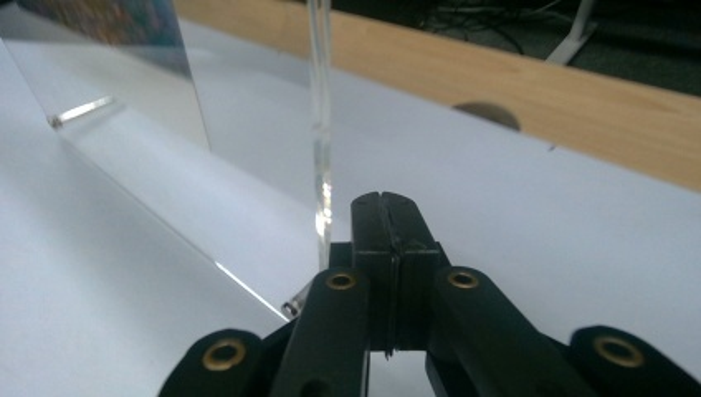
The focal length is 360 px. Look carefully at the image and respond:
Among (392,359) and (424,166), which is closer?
(392,359)

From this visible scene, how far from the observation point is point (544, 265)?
147 mm

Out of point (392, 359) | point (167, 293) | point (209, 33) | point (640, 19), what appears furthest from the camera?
point (640, 19)

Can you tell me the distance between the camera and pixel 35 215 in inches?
8.11

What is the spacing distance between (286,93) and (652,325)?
22.4 centimetres

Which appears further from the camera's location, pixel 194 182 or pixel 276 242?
pixel 194 182

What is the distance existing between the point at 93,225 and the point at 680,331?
26.7cm

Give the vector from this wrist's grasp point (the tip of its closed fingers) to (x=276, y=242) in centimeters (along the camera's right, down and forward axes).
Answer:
(-4.4, 1.5, 5.9)

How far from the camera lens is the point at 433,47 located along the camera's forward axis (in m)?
0.29

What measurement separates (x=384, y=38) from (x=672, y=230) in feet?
0.78

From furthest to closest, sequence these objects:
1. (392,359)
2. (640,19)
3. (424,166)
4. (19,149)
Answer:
(640,19), (19,149), (424,166), (392,359)

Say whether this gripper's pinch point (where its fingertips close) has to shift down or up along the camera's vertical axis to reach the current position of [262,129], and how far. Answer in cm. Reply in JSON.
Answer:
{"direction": "up", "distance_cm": 4.9}

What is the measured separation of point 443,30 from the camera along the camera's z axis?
4.842ft

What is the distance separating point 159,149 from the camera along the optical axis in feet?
0.74

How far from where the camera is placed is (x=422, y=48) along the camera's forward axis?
0.29m

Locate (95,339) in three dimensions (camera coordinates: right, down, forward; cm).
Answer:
(-11.0, 6.1, 15.4)

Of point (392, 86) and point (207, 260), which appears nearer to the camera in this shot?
point (207, 260)

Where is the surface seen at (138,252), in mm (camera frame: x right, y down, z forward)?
(-106, 27, 180)

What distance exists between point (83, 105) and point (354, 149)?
222 mm

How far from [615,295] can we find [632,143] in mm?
110

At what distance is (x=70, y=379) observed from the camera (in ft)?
0.48

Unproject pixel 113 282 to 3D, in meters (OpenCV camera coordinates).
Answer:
(-0.113, 0.040, 0.171)

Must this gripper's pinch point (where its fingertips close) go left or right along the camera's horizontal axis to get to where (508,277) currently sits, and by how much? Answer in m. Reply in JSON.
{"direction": "right", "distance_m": 0.056}

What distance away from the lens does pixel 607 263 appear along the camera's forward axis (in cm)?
14.4

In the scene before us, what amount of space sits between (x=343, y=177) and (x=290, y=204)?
0.101 feet

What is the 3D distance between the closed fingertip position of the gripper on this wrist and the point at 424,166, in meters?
0.08

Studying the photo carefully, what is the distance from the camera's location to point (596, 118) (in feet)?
0.71
